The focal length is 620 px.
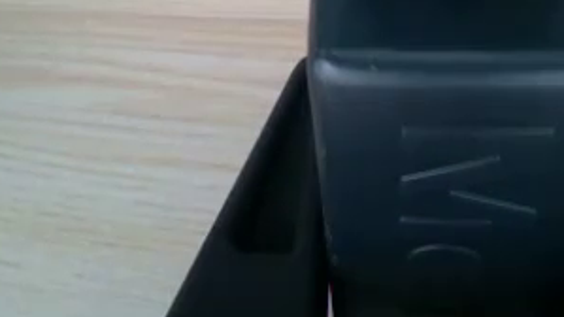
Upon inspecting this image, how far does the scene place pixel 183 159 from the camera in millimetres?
218

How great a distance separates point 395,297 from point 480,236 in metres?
0.017

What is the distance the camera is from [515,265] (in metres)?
0.079

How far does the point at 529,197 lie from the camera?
7.0 cm

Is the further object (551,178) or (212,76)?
(212,76)

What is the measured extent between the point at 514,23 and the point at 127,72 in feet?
0.718

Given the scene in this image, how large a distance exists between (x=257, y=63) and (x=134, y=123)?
52mm

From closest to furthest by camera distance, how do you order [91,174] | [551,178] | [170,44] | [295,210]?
[551,178] → [295,210] → [91,174] → [170,44]

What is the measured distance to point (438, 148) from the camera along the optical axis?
67mm

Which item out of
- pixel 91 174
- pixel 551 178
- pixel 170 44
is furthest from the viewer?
pixel 170 44

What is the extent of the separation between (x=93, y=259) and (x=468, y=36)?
6.10 inches

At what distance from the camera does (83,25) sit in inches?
11.68

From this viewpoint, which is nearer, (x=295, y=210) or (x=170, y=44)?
(x=295, y=210)

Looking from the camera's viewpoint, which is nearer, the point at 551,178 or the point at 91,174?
the point at 551,178

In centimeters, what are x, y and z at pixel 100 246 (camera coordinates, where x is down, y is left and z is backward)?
(2.5, 5.1, -19.6)

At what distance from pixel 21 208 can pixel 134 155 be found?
37mm

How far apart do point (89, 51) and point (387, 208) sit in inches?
9.05

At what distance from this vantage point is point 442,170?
6.9 centimetres

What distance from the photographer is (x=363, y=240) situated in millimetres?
80

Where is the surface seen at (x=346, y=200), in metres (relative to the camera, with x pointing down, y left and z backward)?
(0.005, -0.008, -0.075)

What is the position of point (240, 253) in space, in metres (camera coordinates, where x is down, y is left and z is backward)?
(0.012, 0.005, -0.082)

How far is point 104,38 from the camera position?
11.23 inches

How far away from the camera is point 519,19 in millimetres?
63
